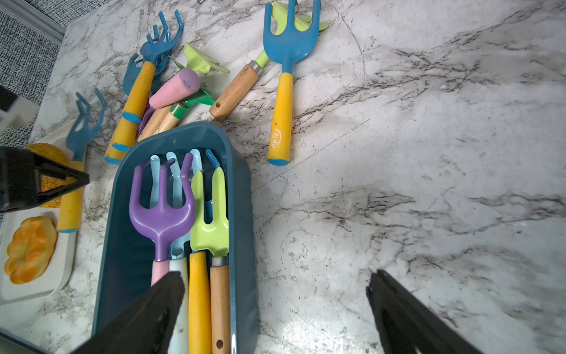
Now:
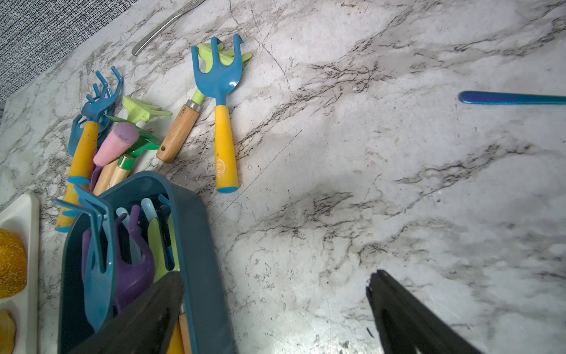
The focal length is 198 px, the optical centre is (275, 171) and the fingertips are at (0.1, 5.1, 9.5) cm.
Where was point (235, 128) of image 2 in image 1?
[295, 101]
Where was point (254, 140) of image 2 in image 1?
[313, 118]
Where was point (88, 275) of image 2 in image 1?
[136, 208]
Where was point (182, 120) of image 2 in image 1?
[241, 80]
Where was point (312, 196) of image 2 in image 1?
[368, 191]
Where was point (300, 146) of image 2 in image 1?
[365, 135]
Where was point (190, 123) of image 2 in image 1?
[248, 85]
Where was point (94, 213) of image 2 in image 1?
[147, 152]
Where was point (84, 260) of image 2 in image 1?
[133, 193]
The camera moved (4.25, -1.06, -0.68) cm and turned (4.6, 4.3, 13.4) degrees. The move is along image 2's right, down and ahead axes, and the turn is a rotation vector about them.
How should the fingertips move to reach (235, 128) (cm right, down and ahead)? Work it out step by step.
Match in image 1: (295, 101)
Lens distortion: small
Without the rotation = (295, 101) rotated by (-4.6, -4.3, -13.4) degrees = (265, 117)
Shift in x = 265 − 235 = 30 px
Pixels from centre = 265 − 275 = -10 px
Depth = (focal length × move right − pixels from centre × move ahead) / shift = (198 × 4.25 − (-10) × (-0.68)) / 30 = (841.5 − 6.8) / 30 = 834.7 / 30 = 27.8 cm
Right of the camera ≈ -5.7 cm
Down from the camera ≈ -5.6 cm
Offset = (right, down, depth) − fingertips = (-5.7, -5.6, 27.8) − (0.1, 5.1, 9.5) = (-5.8, -10.7, 18.3) cm
Between the fingers? no
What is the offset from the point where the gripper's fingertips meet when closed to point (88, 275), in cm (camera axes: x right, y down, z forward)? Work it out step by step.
Match in image 1: (136, 208)
Lens distortion: small
Without the rotation = (136, 208) rotated by (-4.6, -4.3, -13.4) degrees = (124, 263)
Shift in x = 124 − 88 = 36 px
Pixels from centre = 124 − 275 = -151 px
Depth = (focal length × move right − pixels from centre × move ahead) / shift = (198 × 4.25 − (-151) × (-0.68)) / 36 = (841.5 − 102.68) / 36 = 738.82 / 36 = 20.5 cm
Right of the camera ≈ -19.3 cm
Down from the camera ≈ 10.1 cm
Offset = (right, down, depth) − fingertips = (-19.3, 10.1, 20.5) − (0.1, 5.1, 9.5) = (-19.4, 5.0, 11.0) cm
Between the fingers? no
